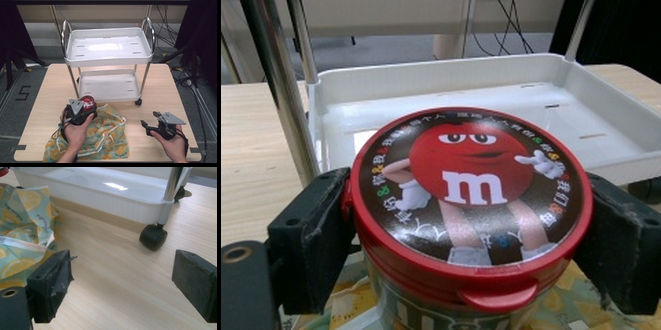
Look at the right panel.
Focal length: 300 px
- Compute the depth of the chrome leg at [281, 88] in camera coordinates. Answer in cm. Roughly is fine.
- Its depth is about 13 centimeters.
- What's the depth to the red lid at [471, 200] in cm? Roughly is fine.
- 7 centimeters or so.
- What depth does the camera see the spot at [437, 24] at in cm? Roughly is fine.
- Roughly 164 centimeters.
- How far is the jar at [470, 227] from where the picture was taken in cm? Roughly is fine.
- I'd estimate 7 centimeters.
